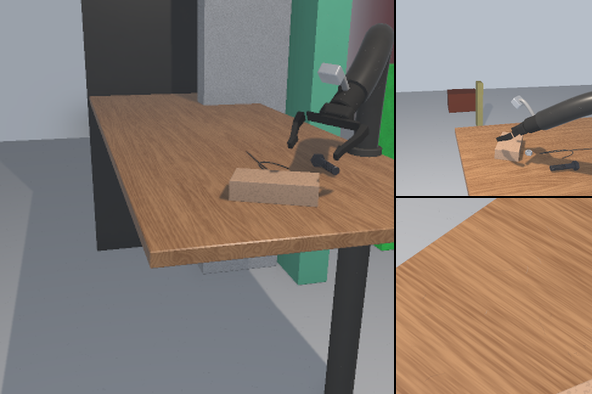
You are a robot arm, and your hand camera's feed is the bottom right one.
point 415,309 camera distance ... 299mm
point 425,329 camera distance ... 288mm
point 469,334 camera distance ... 285mm
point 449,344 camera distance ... 281mm
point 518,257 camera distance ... 330mm
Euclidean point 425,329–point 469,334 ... 28mm
